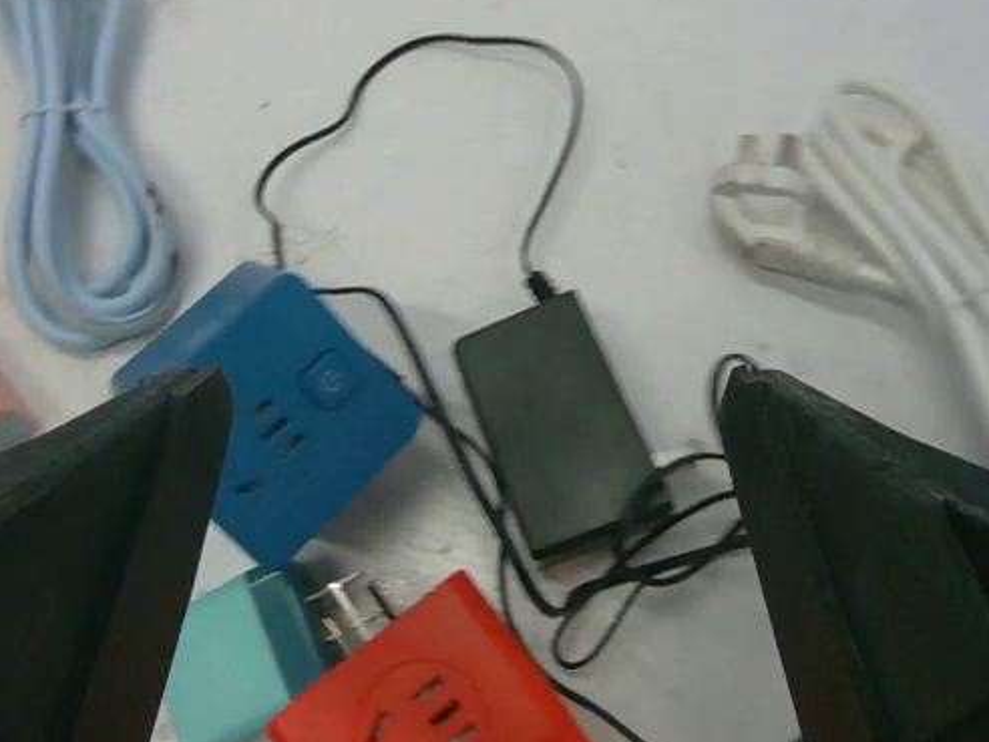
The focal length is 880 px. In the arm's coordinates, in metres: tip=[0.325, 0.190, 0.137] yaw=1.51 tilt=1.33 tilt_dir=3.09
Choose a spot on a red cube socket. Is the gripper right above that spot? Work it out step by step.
Red cube socket: at (441, 688)
Where the gripper would land: (505, 524)
Offset right in the picture ~ -0.013 m
Offset up in the picture ~ -0.047 m
Picture right, in the arm's axes = (cos(yaw), sin(yaw)) = (cos(1.51), sin(1.51)) = (0.061, 0.998)
Picture up, in the arm's axes = (-sin(yaw), cos(yaw)) = (-0.998, 0.061)
Move = offset right * picture right + offset up * picture up = -0.013 * (0.061, 0.998) + (-0.047) * (-0.998, 0.061) = (0.046, -0.016) m
Goal = tip + move = (0.325, 0.190) + (0.046, -0.016) = (0.371, 0.174) m
Length of the move = sqrt(0.046**2 + (-0.016)**2) = 0.049 m
Lined up (within 0.02 m)? 0.049 >= 0.02, so no
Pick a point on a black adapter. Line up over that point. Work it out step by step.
Black adapter: at (569, 451)
Where the gripper would land: (505, 524)
Offset right in the picture ~ 0.020 m
Offset up in the picture ~ 0.016 m
Picture right, in the arm's axes = (cos(yaw), sin(yaw)) = (cos(1.51), sin(1.51)) = (0.061, 0.998)
Picture up, in the arm's axes = (-sin(yaw), cos(yaw)) = (-0.998, 0.061)
Move = offset right * picture right + offset up * picture up = 0.020 * (0.061, 0.998) + 0.016 * (-0.998, 0.061) = (-0.015, 0.021) m
Goal = tip + move = (0.325, 0.190) + (-0.015, 0.021) = (0.310, 0.211) m
Length of the move = sqrt((-0.015)**2 + 0.021**2) = 0.026 m
Already lined up (within 0.02 m)? 0.026 >= 0.02, so no
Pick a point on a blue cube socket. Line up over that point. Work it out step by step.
Blue cube socket: at (328, 411)
Where the gripper would land: (505, 524)
Offset right in the picture ~ -0.044 m
Offset up in the picture ~ 0.021 m
Picture right, in the arm's axes = (cos(yaw), sin(yaw)) = (cos(1.51), sin(1.51)) = (0.061, 0.998)
Picture up, in the arm's axes = (-sin(yaw), cos(yaw)) = (-0.998, 0.061)
Move = offset right * picture right + offset up * picture up = -0.044 * (0.061, 0.998) + 0.021 * (-0.998, 0.061) = (-0.024, -0.043) m
Goal = tip + move = (0.325, 0.190) + (-0.024, -0.043) = (0.301, 0.147) m
Length of the move = sqrt((-0.024)**2 + (-0.043)**2) = 0.049 m
Already lined up (within 0.02 m)? 0.049 >= 0.02, so no
